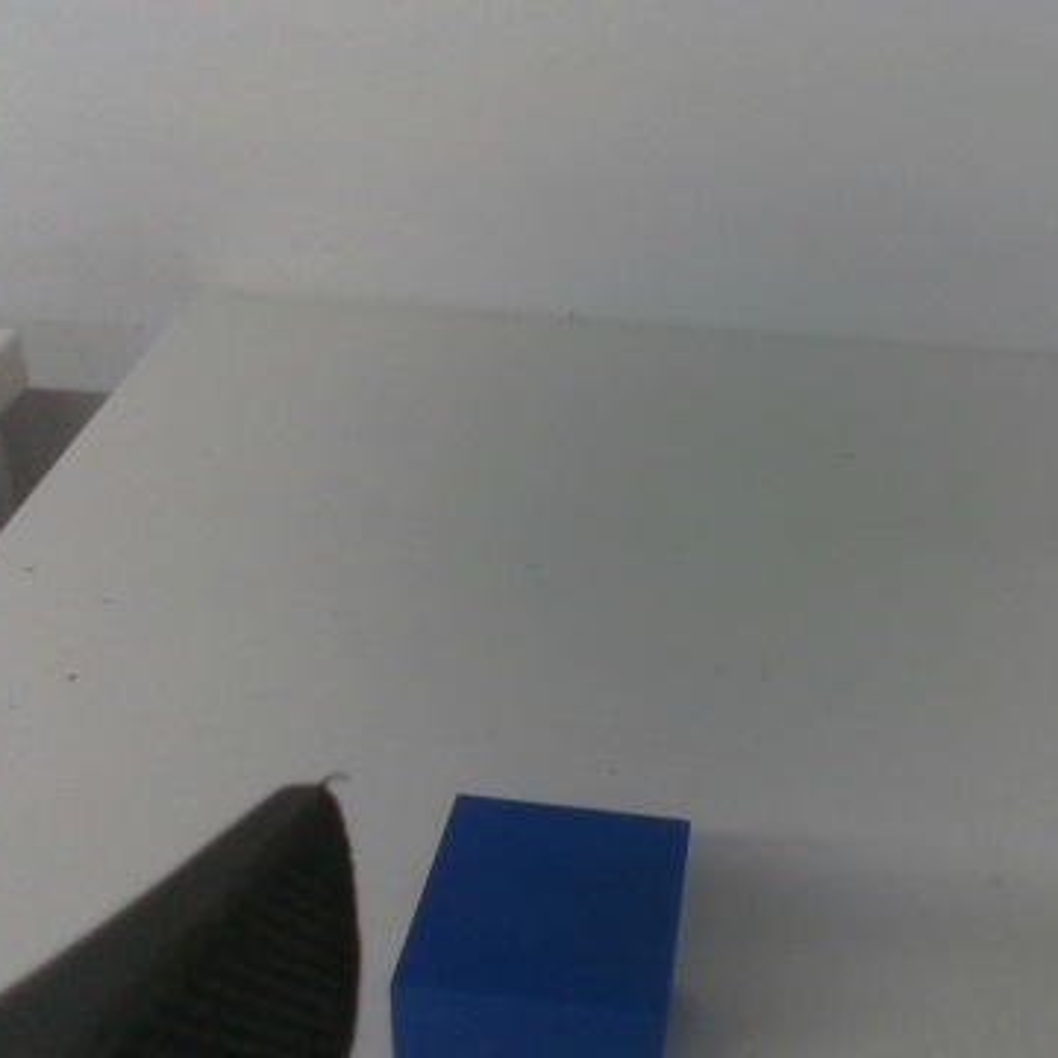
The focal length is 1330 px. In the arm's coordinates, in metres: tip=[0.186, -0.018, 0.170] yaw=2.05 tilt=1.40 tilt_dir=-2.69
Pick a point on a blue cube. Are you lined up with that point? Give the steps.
Blue cube: pixel (545, 927)
Going straight down, the gripper lands: below the picture
Offset right in the picture: about -0.024 m
Offset up in the picture: about 0.093 m
Picture right, in the arm's axes = (cos(yaw), sin(yaw)) = (cos(2.05), sin(2.05)) = (-0.461, 0.887)
Picture up, in the arm's axes = (-sin(yaw), cos(yaw)) = (-0.887, -0.461)
Move = offset right * picture right + offset up * picture up = -0.024 * (-0.461, 0.887) + 0.093 * (-0.887, -0.461) = (-0.071, -0.064) m
Goal = tip + move = (0.186, -0.018) + (-0.071, -0.064) = (0.115, -0.082) m
Distance to move = sqrt((-0.071)^2 + (-0.064)^2) = 0.096 m
Lined up (within 0.02 m)? 0.096 >= 0.02, so no
